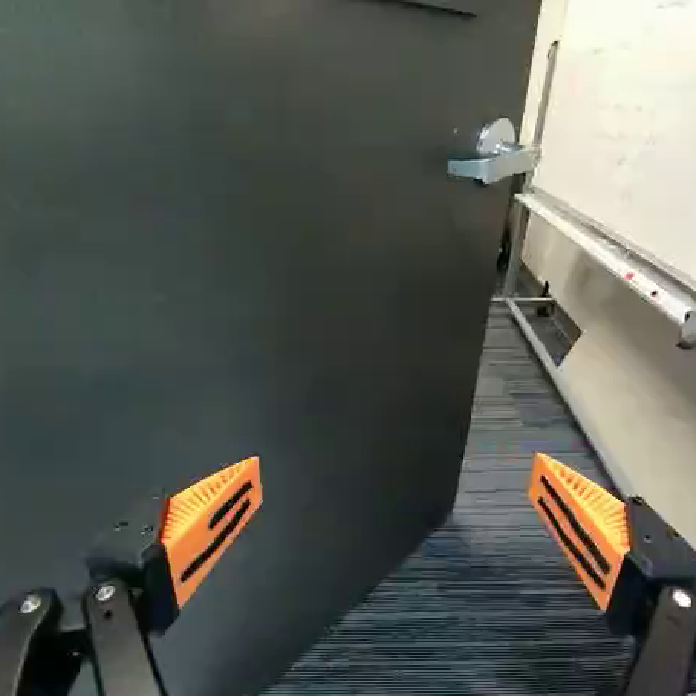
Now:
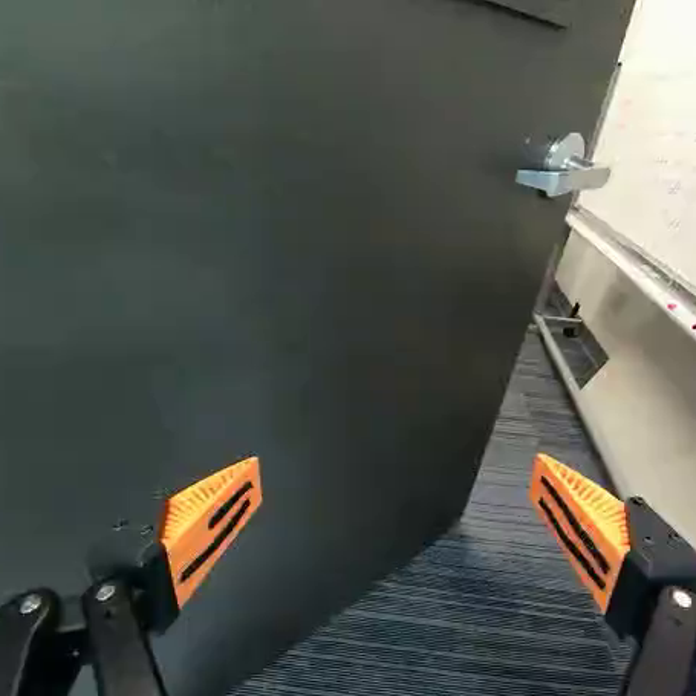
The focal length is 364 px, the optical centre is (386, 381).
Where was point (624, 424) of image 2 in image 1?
[602, 395]
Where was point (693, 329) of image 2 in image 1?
[652, 296]
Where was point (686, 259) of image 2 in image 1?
[638, 228]
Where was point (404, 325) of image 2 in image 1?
[362, 327]
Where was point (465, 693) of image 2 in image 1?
[479, 680]
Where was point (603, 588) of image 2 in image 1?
on the gripper
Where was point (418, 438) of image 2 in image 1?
[396, 436]
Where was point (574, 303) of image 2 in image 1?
[544, 283]
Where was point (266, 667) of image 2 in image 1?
[275, 683]
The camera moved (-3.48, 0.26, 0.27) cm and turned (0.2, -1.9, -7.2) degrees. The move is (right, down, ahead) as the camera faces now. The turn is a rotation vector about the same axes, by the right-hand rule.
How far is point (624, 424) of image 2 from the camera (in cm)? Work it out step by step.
Same point in image 1: (602, 395)
Lens distortion: small
Corrected for the turn = (602, 395) rotated by (-0.2, 1.9, 7.2) degrees = (615, 425)
Parallax in x = 615 - 624 = -9 px, too small to triangulate
Estimated depth: about 134.1 cm
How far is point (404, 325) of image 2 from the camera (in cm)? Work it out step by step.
Same point in image 1: (362, 327)
Lens distortion: small
Corrected for the turn = (362, 327) rotated by (-0.2, 1.9, 7.2) degrees = (381, 327)
Parallax in x = 381 - 404 = -23 px
Pixels from centre = 381 - 386 = -5 px
Depth = (focal length * move right - pixels from centre * move ahead) / parallax = (364 * (-3.48) - (-5) * 0.27) / (-23) = (-1266.72 - (-1.35)) / (-23) = -1265.37 / (-23) = 55.0 cm
